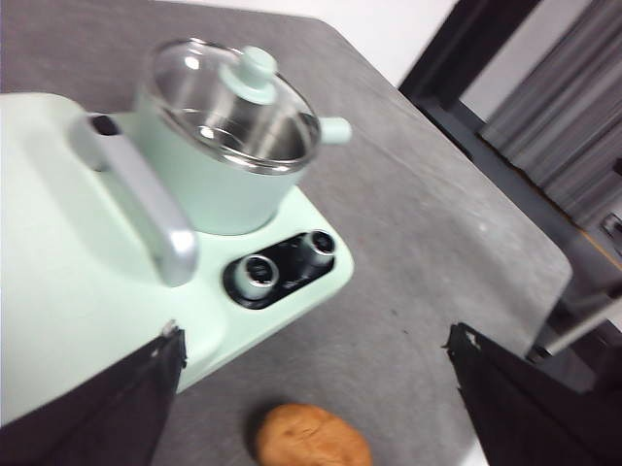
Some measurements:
(1) How far back is pixel (402, 42) relative to pixel (262, 251), as seen by the camera?
Solution: 1054 millimeters
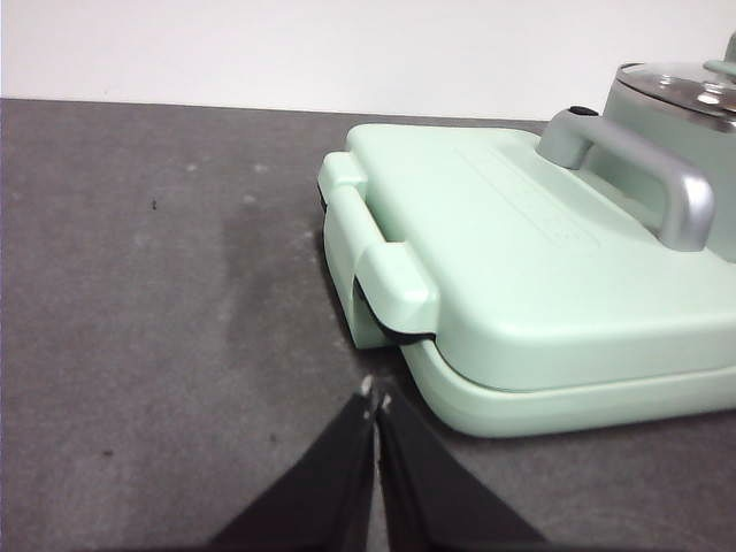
(2) How far back is the grey table near (151, 346) relative to the griddle cover near (518, 254), as seen by the camera?
Solution: 41 millimeters
